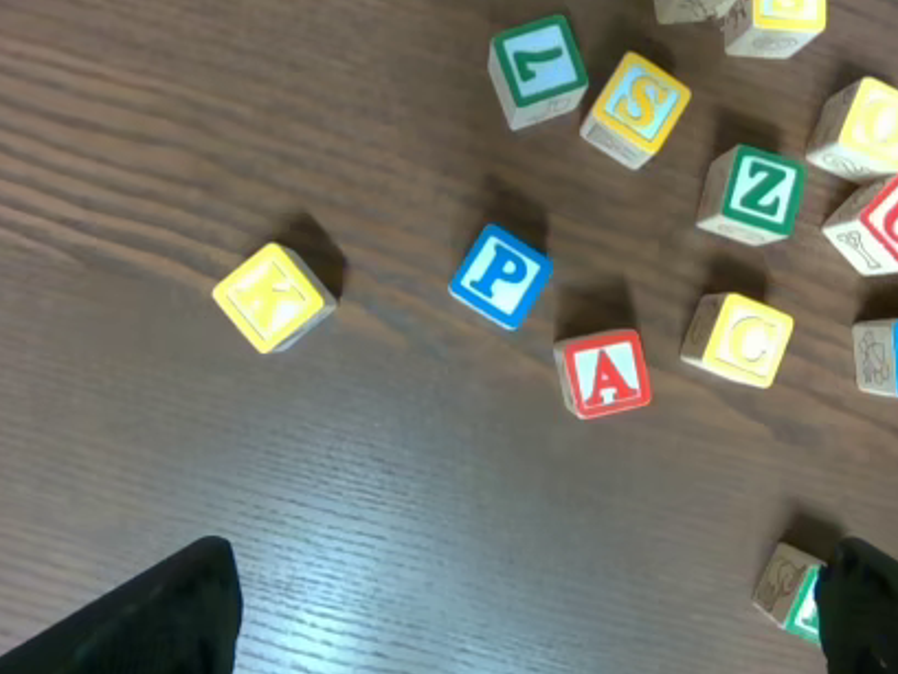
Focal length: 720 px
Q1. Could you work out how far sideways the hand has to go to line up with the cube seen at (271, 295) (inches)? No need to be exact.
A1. left 4

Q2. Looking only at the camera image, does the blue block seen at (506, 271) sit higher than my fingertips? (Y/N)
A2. Y

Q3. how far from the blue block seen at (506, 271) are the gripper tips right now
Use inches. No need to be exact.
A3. 7

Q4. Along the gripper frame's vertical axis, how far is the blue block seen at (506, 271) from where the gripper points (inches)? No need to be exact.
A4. down 1

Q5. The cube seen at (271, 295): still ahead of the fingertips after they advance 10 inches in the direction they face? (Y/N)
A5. N

